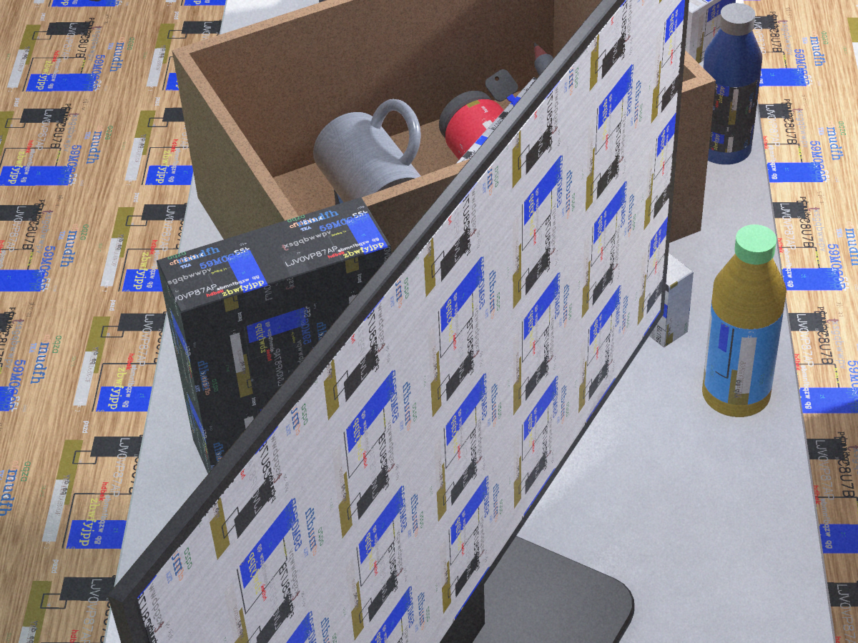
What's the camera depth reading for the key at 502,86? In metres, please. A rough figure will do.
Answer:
Approximately 1.6 metres
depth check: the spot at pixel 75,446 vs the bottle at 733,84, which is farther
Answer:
The spot at pixel 75,446
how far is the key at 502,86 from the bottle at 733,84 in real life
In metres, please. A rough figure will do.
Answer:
Approximately 0.2 metres
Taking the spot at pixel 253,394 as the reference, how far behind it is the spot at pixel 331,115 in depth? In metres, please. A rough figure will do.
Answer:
Approximately 0.3 metres
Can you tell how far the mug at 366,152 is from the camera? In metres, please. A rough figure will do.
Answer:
Approximately 1.5 metres
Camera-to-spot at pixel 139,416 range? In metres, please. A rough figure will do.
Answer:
Approximately 2.4 metres
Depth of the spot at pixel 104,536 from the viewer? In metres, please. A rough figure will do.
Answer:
Approximately 2.2 metres
